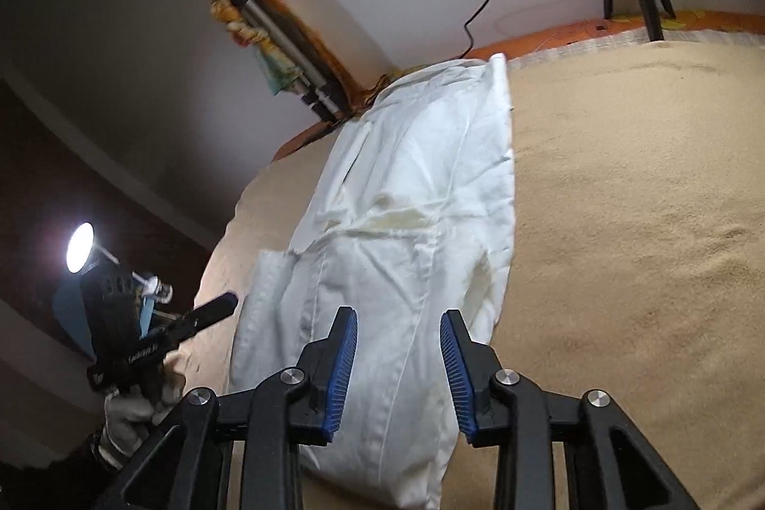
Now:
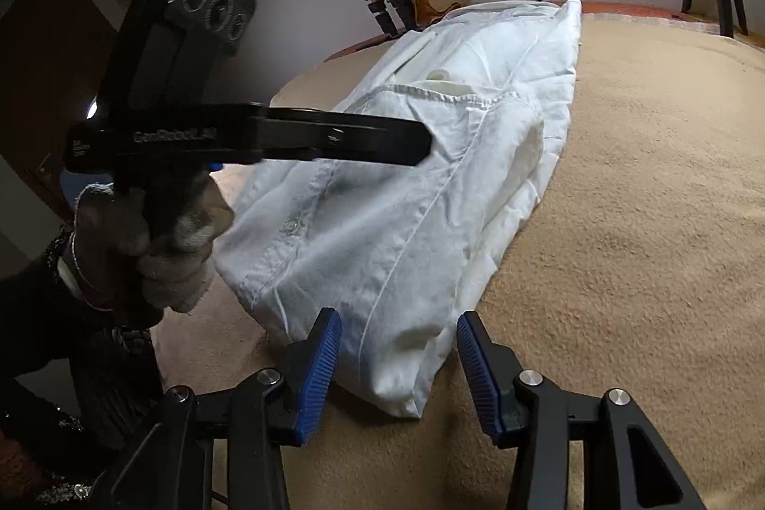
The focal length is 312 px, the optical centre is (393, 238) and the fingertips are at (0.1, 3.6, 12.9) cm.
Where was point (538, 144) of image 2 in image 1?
[486, 272]
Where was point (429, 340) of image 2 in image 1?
[429, 464]
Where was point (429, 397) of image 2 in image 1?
[441, 495]
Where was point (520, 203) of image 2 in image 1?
[480, 332]
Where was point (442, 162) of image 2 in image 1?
[406, 310]
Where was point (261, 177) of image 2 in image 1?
[251, 321]
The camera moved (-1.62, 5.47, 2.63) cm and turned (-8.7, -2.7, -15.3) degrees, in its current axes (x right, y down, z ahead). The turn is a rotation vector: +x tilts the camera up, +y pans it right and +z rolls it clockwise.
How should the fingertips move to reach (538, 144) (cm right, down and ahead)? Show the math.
In image 1: (486, 272)
Lens distortion: too large to triangulate
Estimated depth ≈ 13.9 cm
Right of the camera ≈ 7.3 cm
Down from the camera ≈ -4.7 cm
Offset = (right, down, depth) - fingertips = (7.3, -4.7, 13.9) - (0.1, 3.6, 12.9) = (7.2, -8.3, 1.0) cm
Between the fingers? no
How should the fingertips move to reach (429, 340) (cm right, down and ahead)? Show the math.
In image 1: (429, 464)
Lens distortion: too large to triangulate
Estimated depth ≈ 11.4 cm
Right of the camera ≈ 1.4 cm
Down from the camera ≈ 3.9 cm
Offset = (right, down, depth) - fingertips = (1.4, 3.9, 11.4) - (0.1, 3.6, 12.9) = (1.3, 0.3, -1.5) cm
Between the fingers? yes
